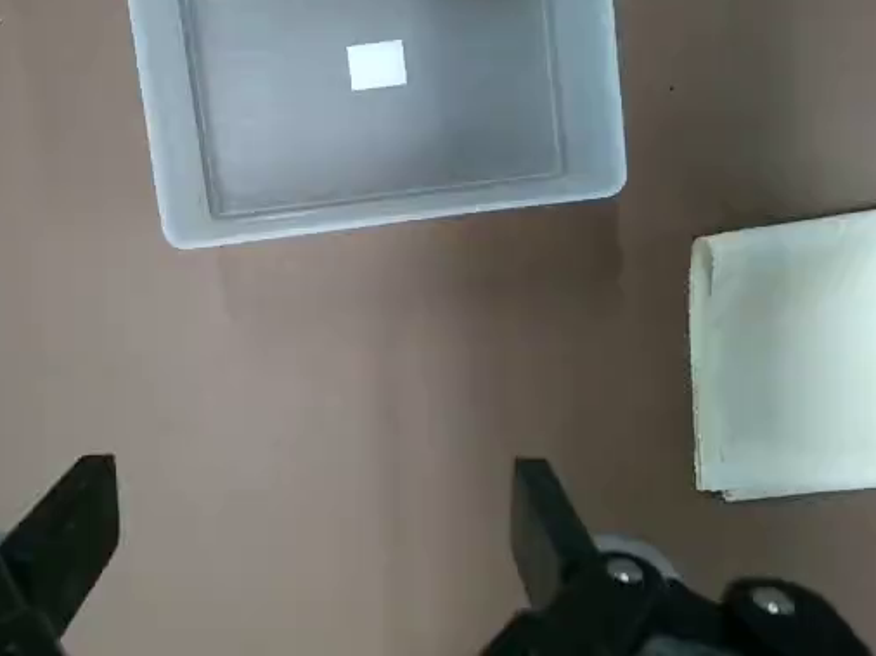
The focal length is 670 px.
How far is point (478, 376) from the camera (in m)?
0.577
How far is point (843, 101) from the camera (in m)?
0.550
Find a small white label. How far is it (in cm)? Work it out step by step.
Location: (376, 66)
Endpoints: (348, 69), (403, 62)
Apparent span = sqrt((403 - 348)^2 + (69 - 62)^2) = 55 px
Real span ≈ 4.6 cm
Depth = focal length * real span / apparent span = 670 * 4.6 / 55 = 56.0 cm
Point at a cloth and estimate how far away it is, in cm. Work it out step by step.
Location: (795, 302)
Endpoints: (797, 224), (797, 492)
Apparent span = 492 - 224 = 268 px
Real span ≈ 23.0 cm
Depth = focal length * real span / apparent span = 670 * 23.0 / 268 = 57.5 cm
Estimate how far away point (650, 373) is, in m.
0.576
